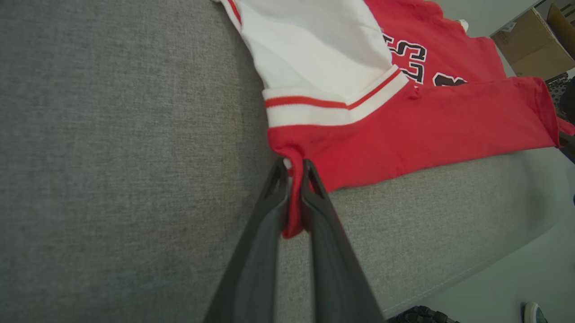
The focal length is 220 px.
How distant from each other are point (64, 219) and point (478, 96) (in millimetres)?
351

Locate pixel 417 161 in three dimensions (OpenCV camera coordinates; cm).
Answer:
(10.9, 0.5, 18.2)

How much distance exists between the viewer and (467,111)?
0.745ft

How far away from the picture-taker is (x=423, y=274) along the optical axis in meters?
0.164

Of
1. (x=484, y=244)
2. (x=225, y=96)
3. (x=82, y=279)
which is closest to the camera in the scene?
(x=82, y=279)

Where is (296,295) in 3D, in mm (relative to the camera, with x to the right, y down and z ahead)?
(5, 77, 119)

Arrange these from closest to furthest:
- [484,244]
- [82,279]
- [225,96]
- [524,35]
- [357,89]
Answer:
[82,279], [225,96], [357,89], [484,244], [524,35]

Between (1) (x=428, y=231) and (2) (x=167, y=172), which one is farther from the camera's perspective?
(1) (x=428, y=231)

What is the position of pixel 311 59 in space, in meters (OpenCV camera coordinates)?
(0.017, -0.068, 0.154)

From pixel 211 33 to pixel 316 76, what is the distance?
7.2 centimetres

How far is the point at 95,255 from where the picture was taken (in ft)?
0.280

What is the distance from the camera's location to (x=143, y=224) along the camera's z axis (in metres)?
0.094

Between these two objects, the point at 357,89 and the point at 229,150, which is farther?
the point at 357,89

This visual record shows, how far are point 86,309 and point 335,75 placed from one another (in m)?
0.184

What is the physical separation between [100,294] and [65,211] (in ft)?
0.119

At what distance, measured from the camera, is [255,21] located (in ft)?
0.473

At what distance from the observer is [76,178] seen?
0.286 feet

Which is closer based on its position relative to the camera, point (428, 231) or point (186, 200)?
point (186, 200)

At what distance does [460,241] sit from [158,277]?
9.01 inches

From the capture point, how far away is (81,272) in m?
0.083

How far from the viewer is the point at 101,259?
0.283 feet

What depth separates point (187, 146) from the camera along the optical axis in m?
0.109

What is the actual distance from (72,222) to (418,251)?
207 mm
